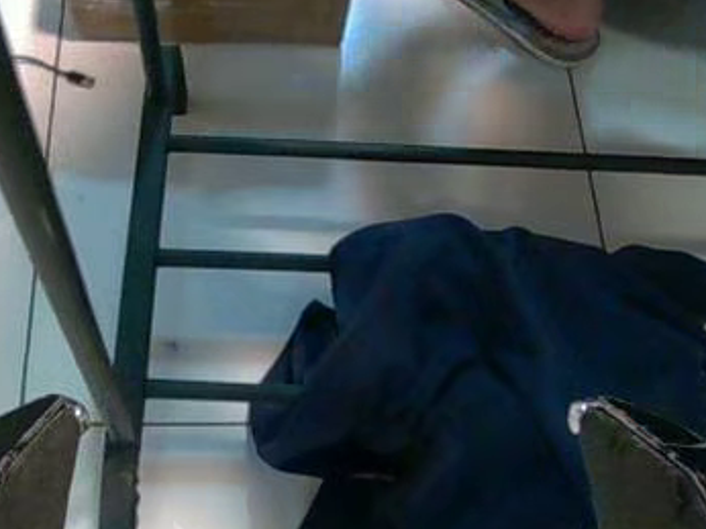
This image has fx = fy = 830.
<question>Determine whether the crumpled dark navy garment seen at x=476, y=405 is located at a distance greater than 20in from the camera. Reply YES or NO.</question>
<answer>YES</answer>
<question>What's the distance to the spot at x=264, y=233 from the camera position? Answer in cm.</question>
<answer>82.8cm</answer>
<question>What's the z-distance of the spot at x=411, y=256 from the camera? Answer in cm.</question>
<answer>66.7cm</answer>
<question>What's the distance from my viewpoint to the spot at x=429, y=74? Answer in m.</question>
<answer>0.936m</answer>
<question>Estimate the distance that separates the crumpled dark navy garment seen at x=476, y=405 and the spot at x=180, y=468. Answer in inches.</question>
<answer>10.5in</answer>
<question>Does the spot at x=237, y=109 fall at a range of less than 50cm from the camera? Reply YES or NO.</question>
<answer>NO</answer>
